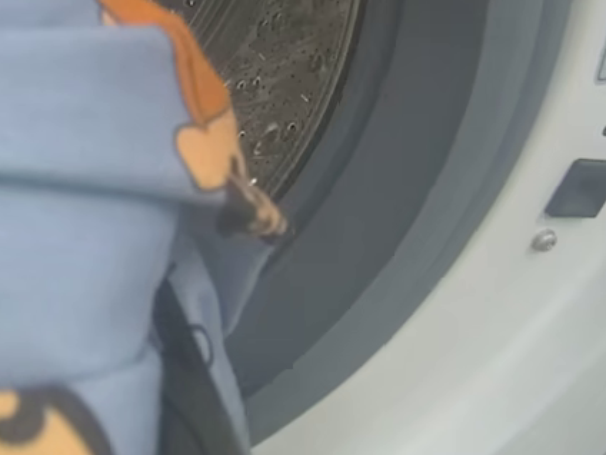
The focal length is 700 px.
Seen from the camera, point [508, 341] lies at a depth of 30cm.
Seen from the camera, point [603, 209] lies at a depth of 27cm.
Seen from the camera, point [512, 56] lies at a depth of 20cm.
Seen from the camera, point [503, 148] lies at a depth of 22cm.
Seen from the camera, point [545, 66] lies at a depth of 21cm.
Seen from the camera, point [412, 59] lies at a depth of 22cm.
